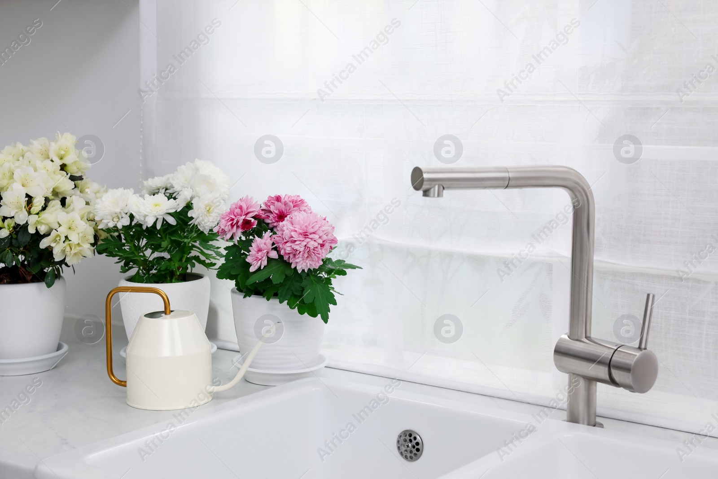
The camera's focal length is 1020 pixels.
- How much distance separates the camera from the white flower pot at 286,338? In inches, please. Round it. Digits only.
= 55
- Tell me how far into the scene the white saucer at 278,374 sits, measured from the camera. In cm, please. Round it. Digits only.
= 140
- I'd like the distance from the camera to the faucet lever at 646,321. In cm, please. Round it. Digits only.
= 116
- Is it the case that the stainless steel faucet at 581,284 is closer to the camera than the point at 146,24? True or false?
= true
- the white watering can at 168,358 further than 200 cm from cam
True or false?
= false
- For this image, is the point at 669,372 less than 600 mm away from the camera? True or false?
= false
